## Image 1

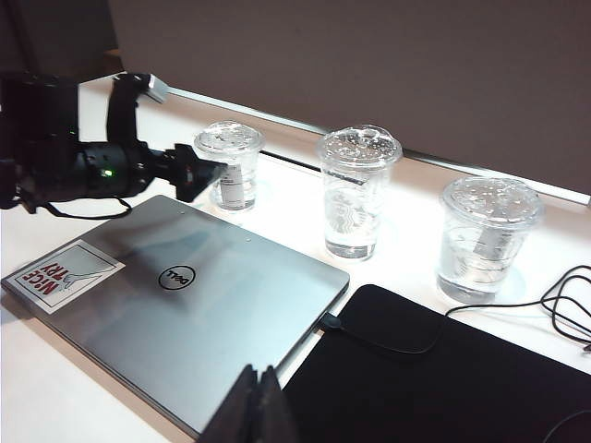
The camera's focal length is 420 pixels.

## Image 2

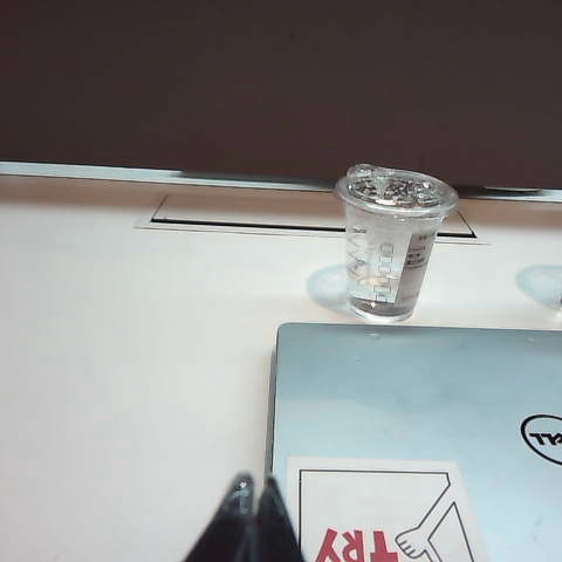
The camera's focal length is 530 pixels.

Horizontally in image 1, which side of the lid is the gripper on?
left
